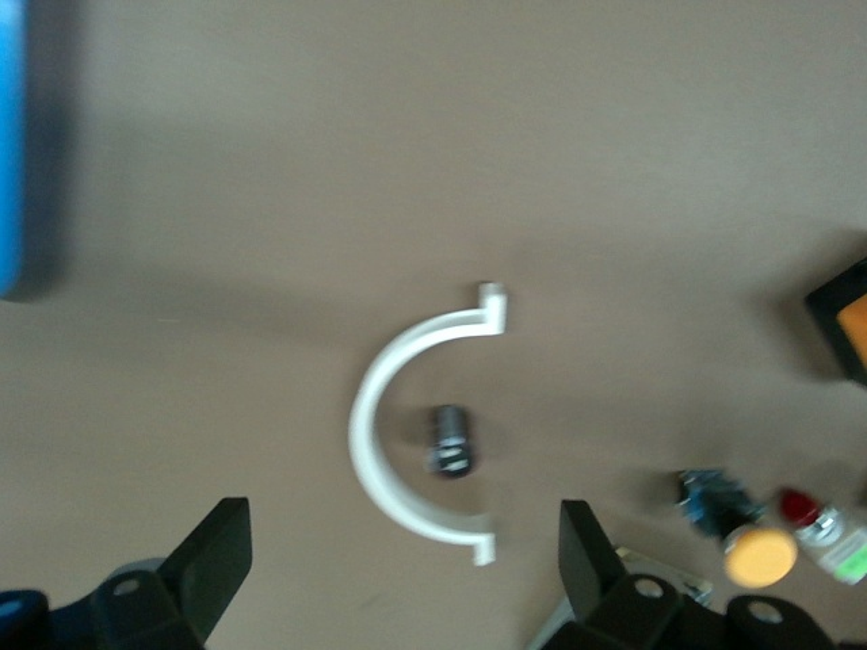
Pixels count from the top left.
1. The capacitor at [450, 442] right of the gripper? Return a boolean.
True
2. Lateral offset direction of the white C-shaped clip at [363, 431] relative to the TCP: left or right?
Left.
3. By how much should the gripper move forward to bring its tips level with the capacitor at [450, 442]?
14.8cm.
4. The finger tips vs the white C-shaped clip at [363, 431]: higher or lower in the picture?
Lower.
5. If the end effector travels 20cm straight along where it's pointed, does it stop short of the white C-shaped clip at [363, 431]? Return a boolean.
False
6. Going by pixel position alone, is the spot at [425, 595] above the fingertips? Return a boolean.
False.
